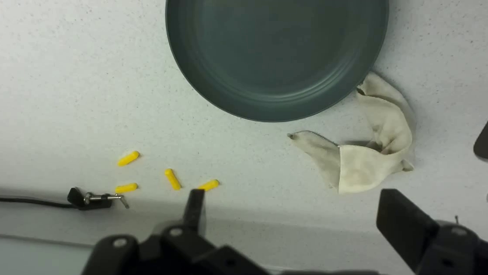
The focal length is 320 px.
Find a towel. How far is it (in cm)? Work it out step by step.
Position in the image: (356, 167)
Endpoints: (321, 174), (409, 107)
Span in the image = √((409 − 321)² + (174 − 107)²) = 111 px
True span ≈ 18.0 cm
Depth = focal length × true span / span in the image = 320 × 18.0 / 111 = 51.9 cm
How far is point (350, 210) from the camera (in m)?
0.627
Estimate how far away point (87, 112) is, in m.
0.570
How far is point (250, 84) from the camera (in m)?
0.454
